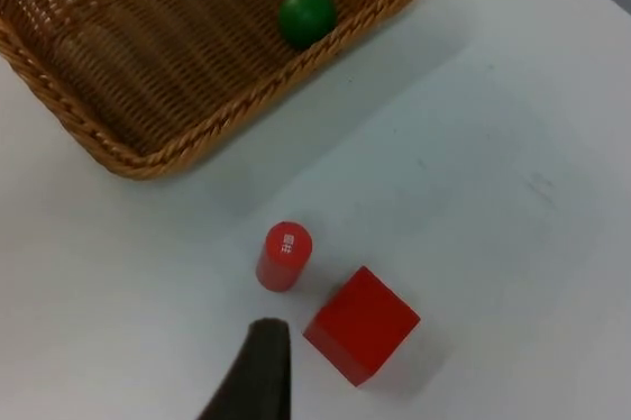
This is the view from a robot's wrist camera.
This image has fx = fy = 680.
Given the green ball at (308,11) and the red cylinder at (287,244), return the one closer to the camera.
red cylinder
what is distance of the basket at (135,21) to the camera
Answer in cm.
52.7
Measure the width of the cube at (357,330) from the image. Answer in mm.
61
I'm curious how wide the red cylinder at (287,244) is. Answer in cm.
2.7
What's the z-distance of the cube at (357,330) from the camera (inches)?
16.1
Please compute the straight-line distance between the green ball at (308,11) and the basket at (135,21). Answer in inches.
5.3
